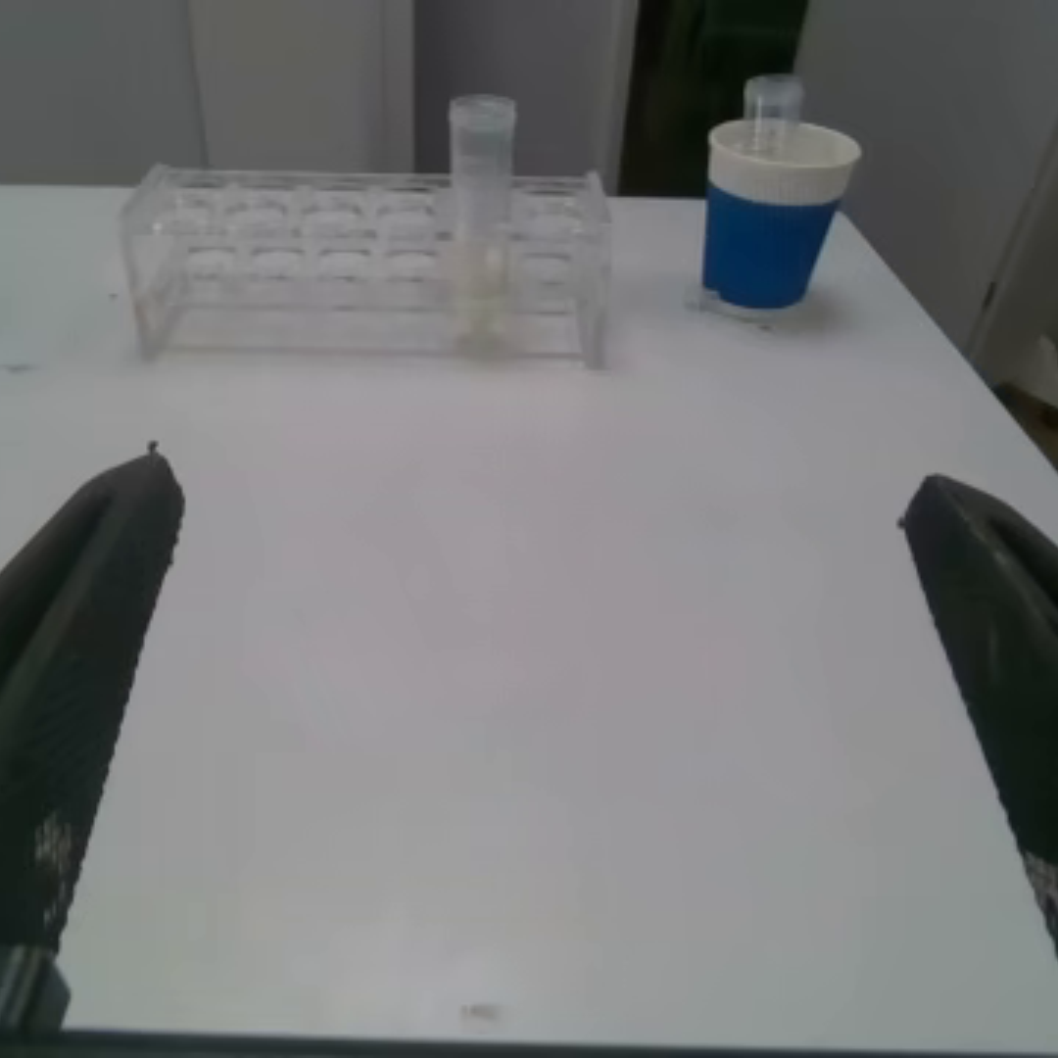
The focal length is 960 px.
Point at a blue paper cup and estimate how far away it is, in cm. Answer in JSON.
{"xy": [780, 180], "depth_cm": 48.3}
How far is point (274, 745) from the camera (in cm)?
30.4
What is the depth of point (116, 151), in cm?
137.7
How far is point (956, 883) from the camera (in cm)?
27.1
